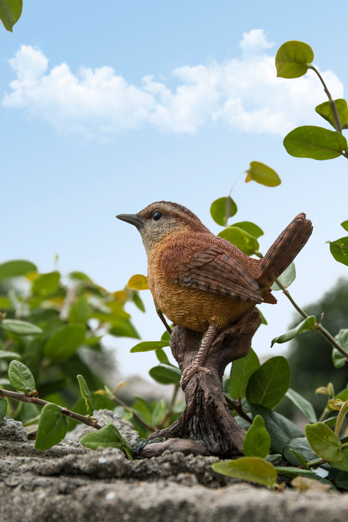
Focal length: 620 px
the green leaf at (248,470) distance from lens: 10.9 in
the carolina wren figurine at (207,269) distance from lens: 14.1 in
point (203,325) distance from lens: 14.6 in
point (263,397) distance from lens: 16.4 in
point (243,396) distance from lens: 16.8 in
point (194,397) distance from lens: 13.6 in
